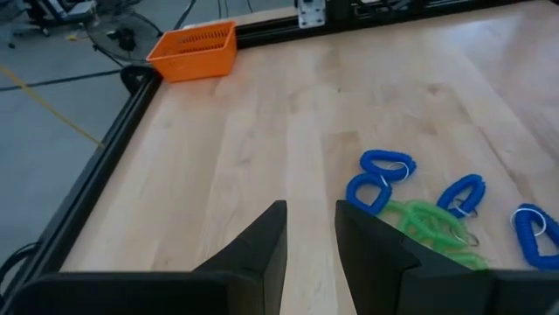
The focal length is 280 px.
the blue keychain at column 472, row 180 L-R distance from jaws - Right: 18.2cm
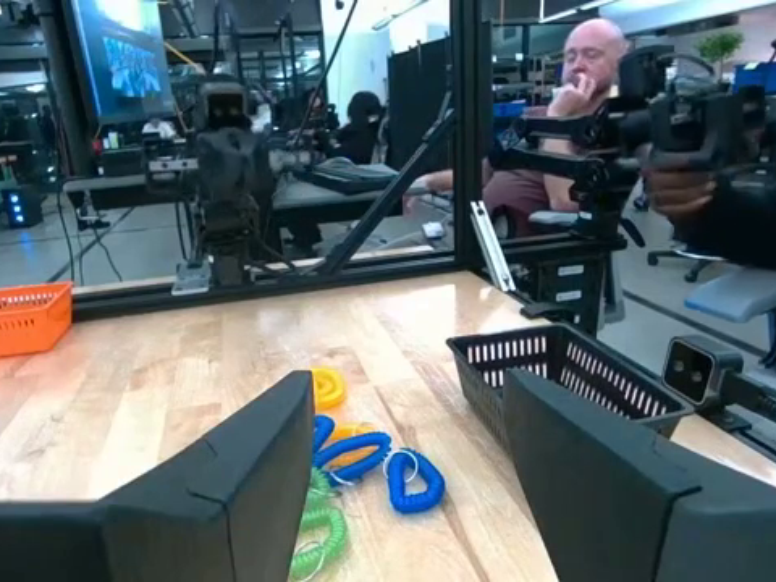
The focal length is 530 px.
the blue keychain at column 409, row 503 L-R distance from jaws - Right: 2.4cm
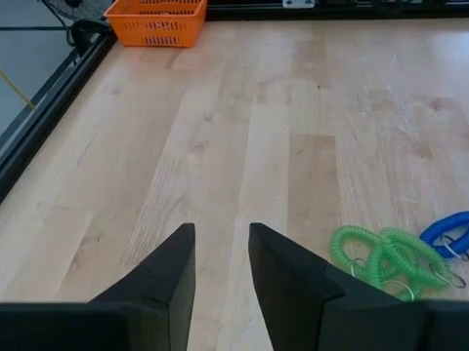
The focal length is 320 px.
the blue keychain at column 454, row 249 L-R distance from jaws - Right: 20.3cm
